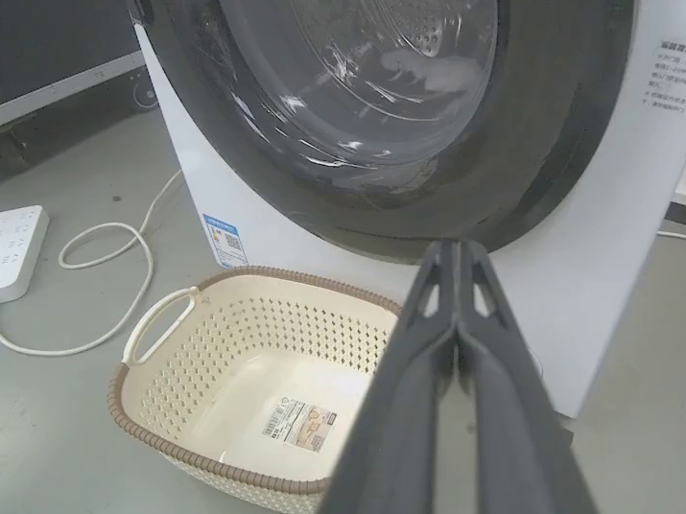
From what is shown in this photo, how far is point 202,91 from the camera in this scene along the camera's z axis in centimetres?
58.0

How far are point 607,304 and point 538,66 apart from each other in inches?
10.38

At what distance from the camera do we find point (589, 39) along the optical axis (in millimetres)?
285

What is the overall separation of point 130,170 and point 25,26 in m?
0.337

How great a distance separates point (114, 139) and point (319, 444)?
1.047m

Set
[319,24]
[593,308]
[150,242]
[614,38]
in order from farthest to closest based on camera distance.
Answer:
[150,242]
[319,24]
[593,308]
[614,38]

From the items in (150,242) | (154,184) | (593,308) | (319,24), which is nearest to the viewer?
(593,308)

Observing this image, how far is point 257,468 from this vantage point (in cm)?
63.1

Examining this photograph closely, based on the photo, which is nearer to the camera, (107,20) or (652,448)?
(652,448)

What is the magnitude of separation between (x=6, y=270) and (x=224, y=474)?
67.7 centimetres

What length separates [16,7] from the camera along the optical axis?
3.544 ft

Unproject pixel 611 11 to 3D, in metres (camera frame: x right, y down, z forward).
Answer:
(0.166, -0.155, 0.268)

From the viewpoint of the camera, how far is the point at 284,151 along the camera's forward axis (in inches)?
22.01

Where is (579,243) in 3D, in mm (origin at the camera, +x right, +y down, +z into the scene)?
(231, -15, 427)

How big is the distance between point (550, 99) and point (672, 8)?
0.101m

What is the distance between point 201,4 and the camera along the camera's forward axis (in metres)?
0.539

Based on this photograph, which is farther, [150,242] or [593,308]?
[150,242]

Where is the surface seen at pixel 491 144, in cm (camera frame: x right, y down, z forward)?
(12.3, -9.4, 37.7)

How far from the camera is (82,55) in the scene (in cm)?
123.0

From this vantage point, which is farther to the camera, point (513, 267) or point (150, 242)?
point (150, 242)

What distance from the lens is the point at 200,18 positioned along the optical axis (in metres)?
0.545

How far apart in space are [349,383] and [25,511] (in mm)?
417

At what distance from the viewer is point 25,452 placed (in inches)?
27.67
